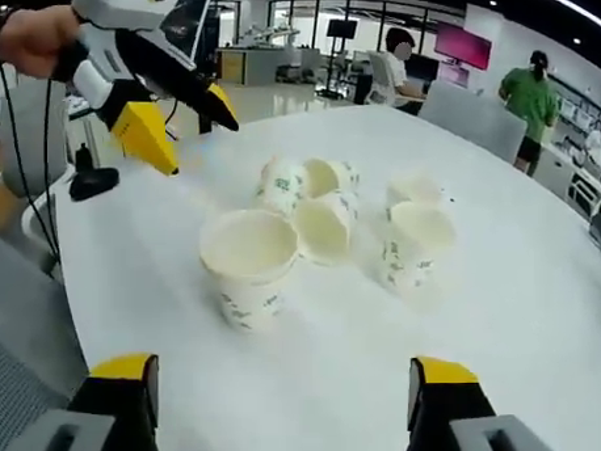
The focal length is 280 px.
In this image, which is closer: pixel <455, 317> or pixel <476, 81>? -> Pixel <455, 317>
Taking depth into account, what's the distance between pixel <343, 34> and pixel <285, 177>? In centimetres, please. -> 417.3 centimetres
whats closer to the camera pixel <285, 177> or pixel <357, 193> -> Pixel <285, 177>
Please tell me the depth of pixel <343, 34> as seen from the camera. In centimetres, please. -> 336.5 centimetres
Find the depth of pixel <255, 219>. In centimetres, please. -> 22.3 centimetres
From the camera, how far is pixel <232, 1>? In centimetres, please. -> 421.4 centimetres
